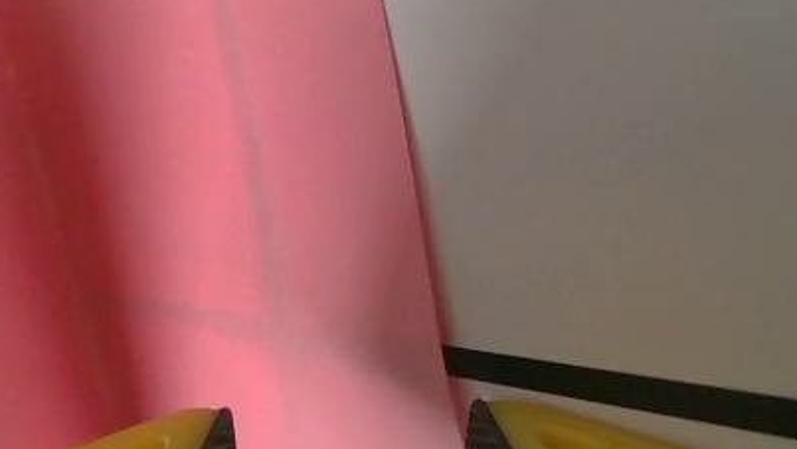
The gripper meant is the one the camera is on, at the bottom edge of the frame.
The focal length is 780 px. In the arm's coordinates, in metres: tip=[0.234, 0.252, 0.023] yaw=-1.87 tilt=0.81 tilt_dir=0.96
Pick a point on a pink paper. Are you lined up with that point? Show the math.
Pink paper: at (109, 157)
Going straight down, the gripper lands at: (420, 403)
Error right in the picture ~ -0.071 m
Error up in the picture ~ 0.022 m
Picture right, in the arm's axes = (cos(yaw), sin(yaw)) = (cos(-1.87), sin(-1.87)) = (-0.295, -0.956)
Picture up, in the arm's axes = (-sin(yaw), cos(yaw)) = (0.956, -0.295)
Move = error right * picture right + error up * picture up = -0.071 * (-0.295, -0.956) + 0.022 * (0.956, -0.295) = (0.042, 0.061) m
New position = tip + move = (0.234, 0.252) + (0.042, 0.061) = (0.276, 0.313) m
Distance to move = sqrt(0.042**2 + 0.061**2) = 0.074 m
Lined up (within 0.02 m)? 0.074 >= 0.02, so no
